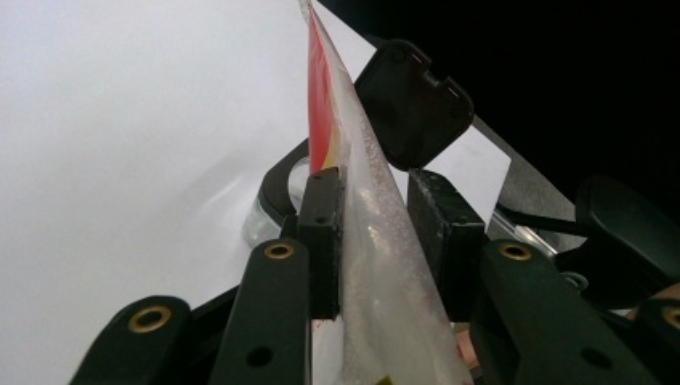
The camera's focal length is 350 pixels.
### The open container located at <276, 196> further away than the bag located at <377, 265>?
yes

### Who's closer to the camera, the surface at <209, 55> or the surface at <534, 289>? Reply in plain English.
Should be the surface at <534, 289>.

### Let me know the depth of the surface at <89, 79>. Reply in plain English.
11.1 inches or so.

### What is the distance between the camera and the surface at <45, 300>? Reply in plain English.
That's 8.4 inches.

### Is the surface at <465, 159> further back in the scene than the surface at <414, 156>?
yes

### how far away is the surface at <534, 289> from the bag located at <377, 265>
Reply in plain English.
Best guess: 1.2 inches.

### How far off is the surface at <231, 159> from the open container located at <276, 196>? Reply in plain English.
Straight line: 4.3 inches.

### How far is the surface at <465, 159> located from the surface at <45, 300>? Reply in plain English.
Estimated: 16.0 inches.

